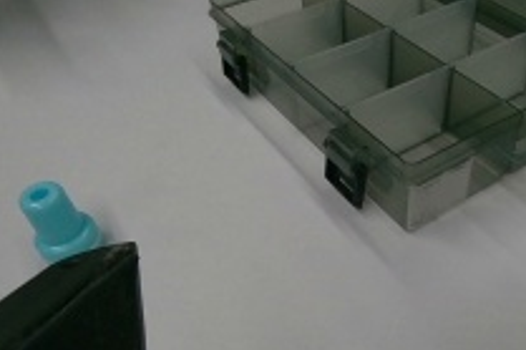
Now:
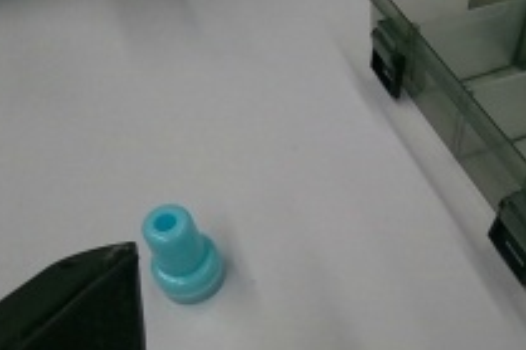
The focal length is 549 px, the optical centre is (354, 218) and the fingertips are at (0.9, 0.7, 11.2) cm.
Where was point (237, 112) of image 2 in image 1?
[110, 124]
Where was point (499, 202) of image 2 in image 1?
[324, 144]
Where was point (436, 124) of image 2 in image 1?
[280, 107]
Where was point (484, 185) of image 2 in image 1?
[317, 139]
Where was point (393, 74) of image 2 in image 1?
[239, 73]
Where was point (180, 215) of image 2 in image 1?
[53, 188]
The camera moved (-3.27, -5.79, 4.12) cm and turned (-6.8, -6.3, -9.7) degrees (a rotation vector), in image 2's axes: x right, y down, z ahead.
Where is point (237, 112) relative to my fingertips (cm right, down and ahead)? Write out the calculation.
Match in image 1: (110, 124)
Lens distortion: small
With the camera's turn undone = (110, 124) rotated by (6.8, 6.3, 9.7) degrees = (197, 26)
Parallax in y = 26 − 112 = -86 px
Pixels from centre = 26 − 218 = -192 px
Depth = (focal length × move down − pixels from centre × move ahead) ÷ parallax = (549 × (-5.79) − (-192) × 4.12) ÷ (-86) = (-3178.71 − (-791.04)) ÷ (-86) = -2387.67 ÷ (-86) = 27.8 cm
Right of the camera = (x − centre x) × depth ÷ focal length = (237 − 354) × 27.8 ÷ 549 = -5.9 cm
Down from the camera = (y − centre y) × depth ÷ focal length = (112 − 218) × 27.8 ÷ 549 = -5.4 cm
Offset = (right, down, depth) − fingertips = (-5.9, -5.4, 27.8) − (0.9, 0.7, 11.2) = (-6.8, -6.1, 16.6) cm
If I closed now, would that point be between the fingertips? no
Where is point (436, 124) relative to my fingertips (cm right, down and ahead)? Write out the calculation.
Match in image 1: (280, 107)
Lens distortion: small
With the camera's turn undone = (280, 107) rotated by (6.8, 6.3, 9.7) degrees = (365, 32)
Parallax in y = 32 − 124 = -92 px
Pixels from centre = 32 − 218 = -186 px
Depth = (focal length × move down − pixels from centre × move ahead) ÷ parallax = (549 × (-5.79) − (-186) × 4.12) ÷ (-92) = (-3178.71 − (-766.32)) ÷ (-92) = -2412.39 ÷ (-92) = 26.2 cm
Right of the camera = (x − centre x) × depth ÷ focal length = (436 − 354) × 26.2 ÷ 549 = 3.9 cm
Down from the camera = (y − centre y) × depth ÷ focal length = (124 − 218) × 26.2 ÷ 549 = -4.5 cm
Offset = (right, down, depth) − fingertips = (3.9, -4.5, 26.2) − (0.9, 0.7, 11.2) = (3.0, -5.2, 15.0) cm
If I closed now, would that point be between the fingertips? no
